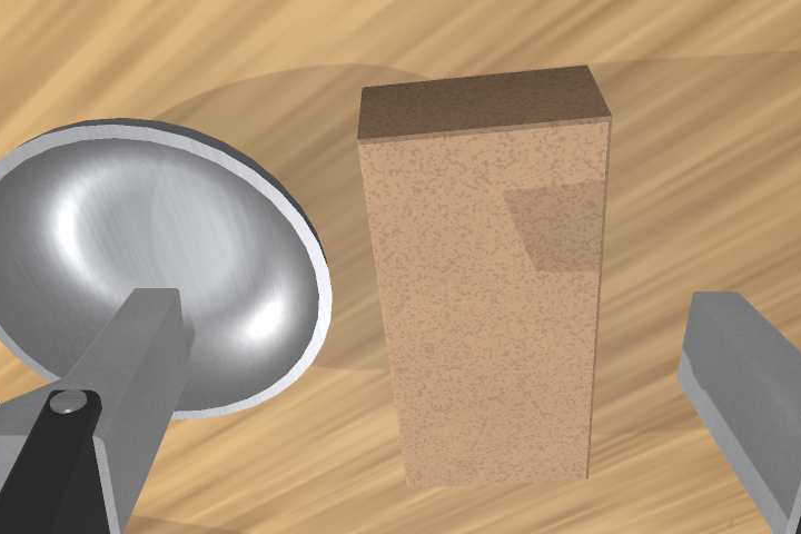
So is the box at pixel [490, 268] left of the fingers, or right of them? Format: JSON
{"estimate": "right"}
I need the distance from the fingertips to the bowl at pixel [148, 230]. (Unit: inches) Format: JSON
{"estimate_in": 3.4}
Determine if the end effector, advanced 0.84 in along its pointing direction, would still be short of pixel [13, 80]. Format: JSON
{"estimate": true}
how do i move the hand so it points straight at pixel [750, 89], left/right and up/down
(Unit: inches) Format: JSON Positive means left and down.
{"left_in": -2.8, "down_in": -1.3}
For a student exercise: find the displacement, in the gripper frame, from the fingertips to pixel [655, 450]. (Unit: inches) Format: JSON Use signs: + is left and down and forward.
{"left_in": -3.0, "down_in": 3.2, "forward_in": 2.8}
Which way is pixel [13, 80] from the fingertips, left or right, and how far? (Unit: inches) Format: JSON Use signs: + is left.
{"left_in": 3.6}
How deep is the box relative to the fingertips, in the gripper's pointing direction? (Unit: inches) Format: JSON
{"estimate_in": 1.2}
